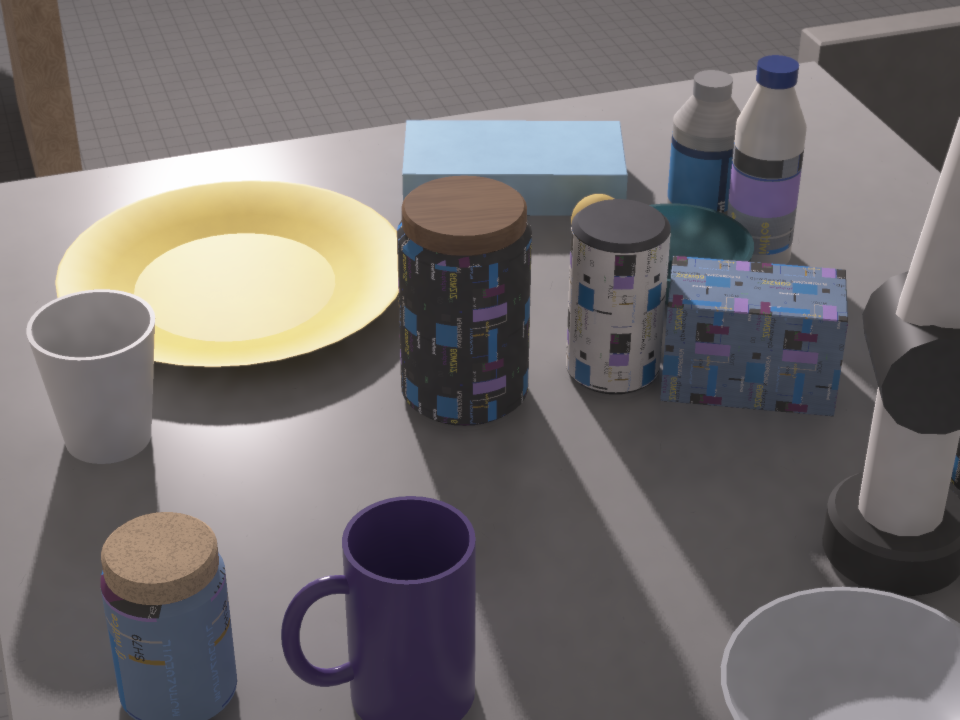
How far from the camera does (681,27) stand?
334.3cm

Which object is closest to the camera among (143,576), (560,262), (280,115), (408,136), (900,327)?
(143,576)

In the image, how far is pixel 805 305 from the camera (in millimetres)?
1140

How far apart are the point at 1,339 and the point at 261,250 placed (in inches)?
8.32

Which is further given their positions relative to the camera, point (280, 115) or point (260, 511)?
point (280, 115)

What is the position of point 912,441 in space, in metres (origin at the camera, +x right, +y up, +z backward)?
(0.246, -0.046, -0.978)

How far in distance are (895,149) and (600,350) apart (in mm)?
455

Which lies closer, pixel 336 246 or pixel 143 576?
pixel 143 576

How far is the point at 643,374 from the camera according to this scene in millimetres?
1183

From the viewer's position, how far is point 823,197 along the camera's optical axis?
1415 millimetres

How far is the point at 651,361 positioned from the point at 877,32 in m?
1.635

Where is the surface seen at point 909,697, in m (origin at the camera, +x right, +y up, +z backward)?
(0.238, -0.187, -0.953)

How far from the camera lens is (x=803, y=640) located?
0.977 m

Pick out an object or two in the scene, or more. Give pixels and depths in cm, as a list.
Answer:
- box (754,335): 114.1 cm
- can (617,295): 113.9 cm

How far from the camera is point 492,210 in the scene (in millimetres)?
1100

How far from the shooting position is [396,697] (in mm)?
917

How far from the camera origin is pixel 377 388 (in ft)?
3.922

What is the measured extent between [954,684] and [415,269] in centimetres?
41.2
